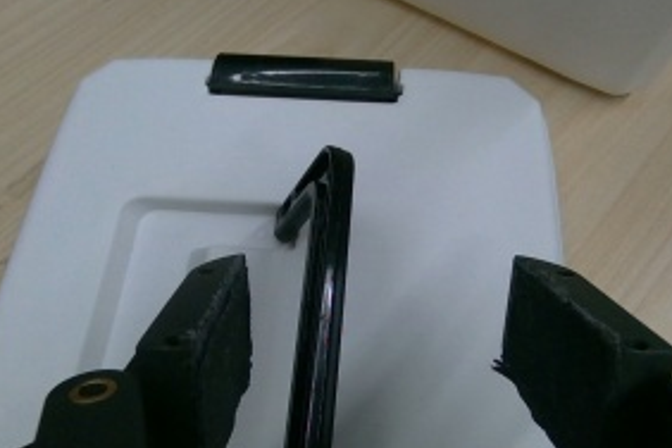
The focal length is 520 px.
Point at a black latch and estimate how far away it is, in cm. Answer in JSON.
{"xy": [306, 75], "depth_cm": 18.6}
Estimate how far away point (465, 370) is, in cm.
15.0
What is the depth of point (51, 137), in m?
0.218
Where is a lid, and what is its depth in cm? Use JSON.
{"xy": [125, 153], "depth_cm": 18.0}
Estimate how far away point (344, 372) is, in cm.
15.1
